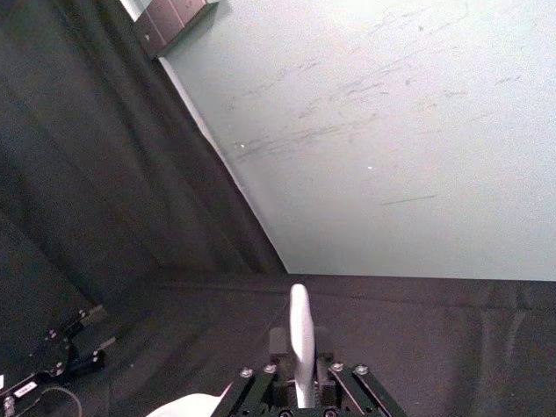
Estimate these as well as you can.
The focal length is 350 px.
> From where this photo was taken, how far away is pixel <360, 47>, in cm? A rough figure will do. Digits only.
59
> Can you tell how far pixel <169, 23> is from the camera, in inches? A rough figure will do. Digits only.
30
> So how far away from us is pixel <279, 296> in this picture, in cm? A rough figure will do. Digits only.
53
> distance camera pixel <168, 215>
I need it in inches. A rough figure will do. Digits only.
36
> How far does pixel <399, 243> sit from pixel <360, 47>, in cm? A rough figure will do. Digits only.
44
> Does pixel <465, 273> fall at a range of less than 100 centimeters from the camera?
yes
